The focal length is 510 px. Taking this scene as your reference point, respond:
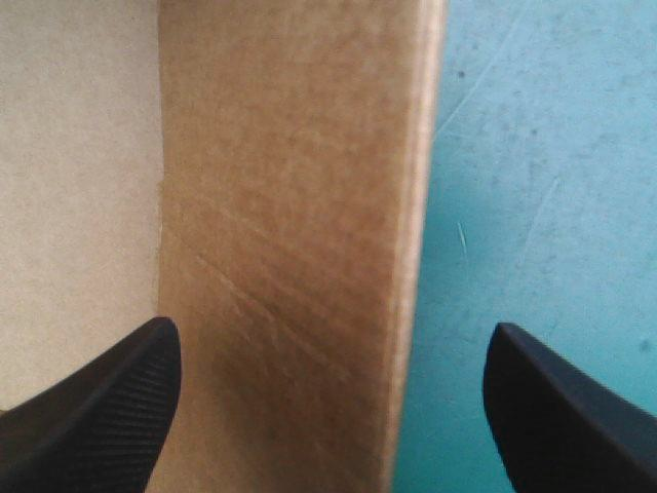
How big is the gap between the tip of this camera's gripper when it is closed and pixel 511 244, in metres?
0.09

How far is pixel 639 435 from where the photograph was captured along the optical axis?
0.07 meters

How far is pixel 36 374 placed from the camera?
21.2cm

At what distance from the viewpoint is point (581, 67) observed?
0.548 ft

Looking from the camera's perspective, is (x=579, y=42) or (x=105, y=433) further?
(x=579, y=42)

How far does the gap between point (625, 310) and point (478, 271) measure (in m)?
0.05

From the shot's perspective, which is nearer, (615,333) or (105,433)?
(105,433)

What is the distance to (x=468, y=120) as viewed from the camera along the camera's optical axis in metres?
0.17

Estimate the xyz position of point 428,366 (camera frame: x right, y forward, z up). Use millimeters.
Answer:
(39, 194, -55)

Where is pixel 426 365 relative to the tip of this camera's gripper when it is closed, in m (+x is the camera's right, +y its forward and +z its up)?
(0.037, 0.072, -0.022)

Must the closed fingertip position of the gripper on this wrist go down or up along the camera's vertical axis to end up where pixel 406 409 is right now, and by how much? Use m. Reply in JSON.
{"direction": "down", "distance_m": 0.041}

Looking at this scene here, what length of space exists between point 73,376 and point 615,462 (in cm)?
8.7

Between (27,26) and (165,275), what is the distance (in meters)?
0.10

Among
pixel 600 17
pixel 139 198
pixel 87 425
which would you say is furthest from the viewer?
pixel 139 198

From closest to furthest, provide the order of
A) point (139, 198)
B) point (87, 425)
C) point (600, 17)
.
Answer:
point (87, 425), point (600, 17), point (139, 198)

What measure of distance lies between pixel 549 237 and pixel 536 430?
0.319 feet

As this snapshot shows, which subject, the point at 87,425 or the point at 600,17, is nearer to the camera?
the point at 87,425

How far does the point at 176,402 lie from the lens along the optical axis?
0.12 metres

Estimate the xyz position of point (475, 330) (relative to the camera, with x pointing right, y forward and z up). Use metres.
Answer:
(0.055, 0.189, -0.040)

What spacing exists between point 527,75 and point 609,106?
2.9 centimetres

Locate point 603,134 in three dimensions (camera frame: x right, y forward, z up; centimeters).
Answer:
(9.2, 17.0, 2.9)

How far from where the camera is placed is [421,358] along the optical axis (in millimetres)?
193

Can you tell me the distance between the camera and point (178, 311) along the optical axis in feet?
0.58

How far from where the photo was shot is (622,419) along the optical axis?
0.08m

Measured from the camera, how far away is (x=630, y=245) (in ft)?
0.58

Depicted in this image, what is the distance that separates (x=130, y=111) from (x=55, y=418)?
13.3cm

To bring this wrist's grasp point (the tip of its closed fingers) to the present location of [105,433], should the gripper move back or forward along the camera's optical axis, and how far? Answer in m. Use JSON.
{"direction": "back", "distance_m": 0.037}
